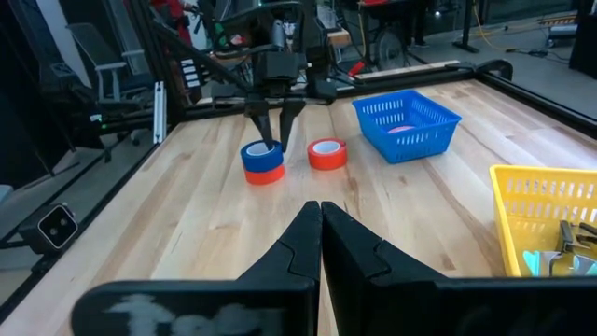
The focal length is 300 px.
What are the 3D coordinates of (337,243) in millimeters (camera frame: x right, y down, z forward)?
(11, 20, 81)

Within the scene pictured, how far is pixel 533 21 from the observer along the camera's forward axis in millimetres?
3950

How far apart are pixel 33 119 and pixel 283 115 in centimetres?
320.8

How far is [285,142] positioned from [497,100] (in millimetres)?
433

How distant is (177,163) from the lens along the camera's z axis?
563 millimetres

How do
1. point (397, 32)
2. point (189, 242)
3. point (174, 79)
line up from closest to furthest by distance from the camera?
point (189, 242) → point (174, 79) → point (397, 32)

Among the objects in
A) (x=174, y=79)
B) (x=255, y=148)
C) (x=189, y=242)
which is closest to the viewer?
(x=189, y=242)

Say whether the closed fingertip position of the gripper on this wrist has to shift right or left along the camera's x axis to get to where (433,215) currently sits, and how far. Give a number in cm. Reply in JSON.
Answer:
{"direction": "right", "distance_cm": 14.4}

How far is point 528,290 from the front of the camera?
0.04 meters

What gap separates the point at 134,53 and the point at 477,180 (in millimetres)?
3734

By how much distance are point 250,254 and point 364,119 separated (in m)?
0.30

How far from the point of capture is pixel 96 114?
791 millimetres

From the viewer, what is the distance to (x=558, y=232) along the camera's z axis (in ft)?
0.95

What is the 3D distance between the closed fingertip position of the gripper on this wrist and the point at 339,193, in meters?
0.30

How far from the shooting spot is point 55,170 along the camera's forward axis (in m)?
2.78

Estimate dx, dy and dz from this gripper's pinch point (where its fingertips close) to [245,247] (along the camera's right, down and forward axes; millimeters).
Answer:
(-69, 73, 237)

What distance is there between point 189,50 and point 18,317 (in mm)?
599

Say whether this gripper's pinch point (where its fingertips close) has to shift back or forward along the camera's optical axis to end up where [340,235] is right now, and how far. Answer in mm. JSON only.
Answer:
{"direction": "back", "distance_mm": 30}

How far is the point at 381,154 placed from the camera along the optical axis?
1.566 ft

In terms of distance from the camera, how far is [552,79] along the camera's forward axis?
8.565 ft

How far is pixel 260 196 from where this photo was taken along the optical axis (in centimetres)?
43.1

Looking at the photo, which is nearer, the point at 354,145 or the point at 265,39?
the point at 265,39

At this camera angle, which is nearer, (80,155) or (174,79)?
(174,79)

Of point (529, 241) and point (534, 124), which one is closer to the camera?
point (529, 241)

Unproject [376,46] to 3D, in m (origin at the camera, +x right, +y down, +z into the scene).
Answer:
(0.875, -1.342, 3.359)

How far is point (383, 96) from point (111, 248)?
0.48 metres

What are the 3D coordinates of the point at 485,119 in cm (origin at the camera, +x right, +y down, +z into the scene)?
(32.5, -8.2, 52.1)
